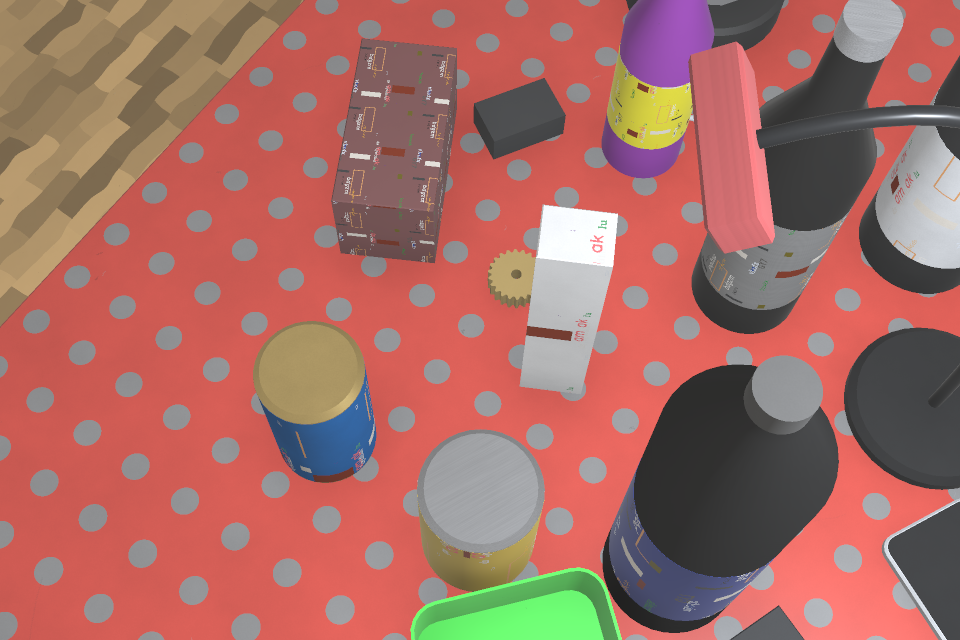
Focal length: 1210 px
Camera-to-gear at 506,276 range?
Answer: 86.3 centimeters.
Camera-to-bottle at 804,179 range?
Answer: 68.7 centimeters.
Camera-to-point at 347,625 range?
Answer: 77.2 centimeters.
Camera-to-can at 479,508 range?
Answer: 69.3 centimeters.
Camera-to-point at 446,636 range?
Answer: 76.7 centimeters.
